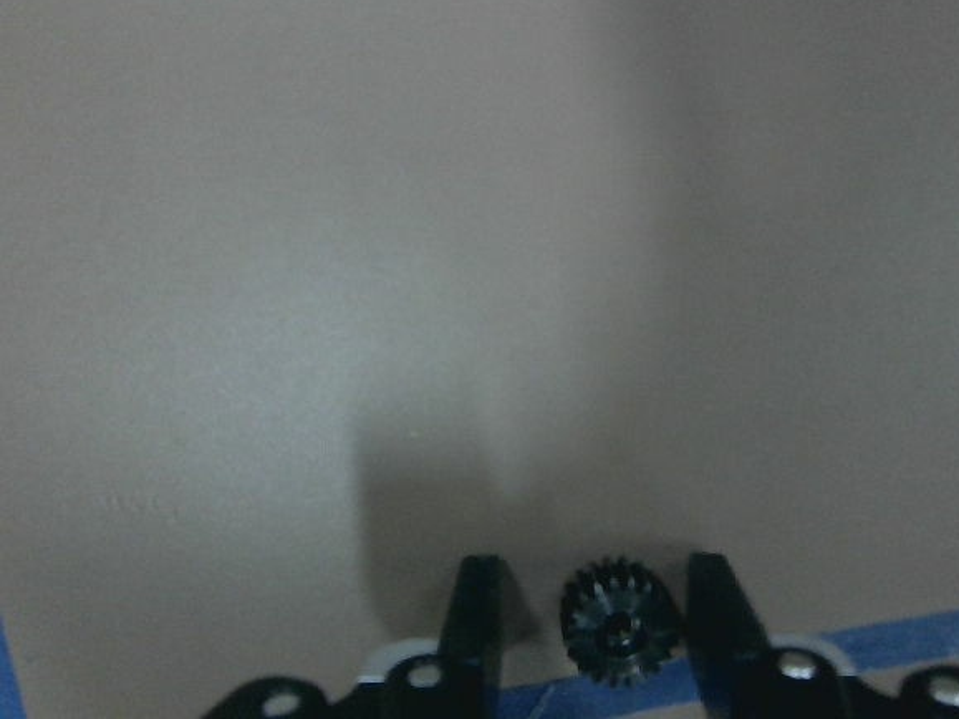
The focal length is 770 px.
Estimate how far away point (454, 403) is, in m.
0.15
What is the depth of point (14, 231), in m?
0.14
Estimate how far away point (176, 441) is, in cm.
14.9
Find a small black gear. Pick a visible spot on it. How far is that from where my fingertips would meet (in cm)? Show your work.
Where the fingertips would meet: at (594, 600), depth: about 16.0 cm
Small black gear: at (620, 618), depth: about 15.0 cm
Forward = object depth - fingertip depth = 15.0 - 16.0 = -1.0 cm
Right of the fingertips: about 0.4 cm
Down from the fingertips: about 0.0 cm
Total distance = sqrt(forward^2 + right^2 + down^2) = sqrt((-1.0)^2 + 0.4^2 + 0.0^2) = 1.1 cm
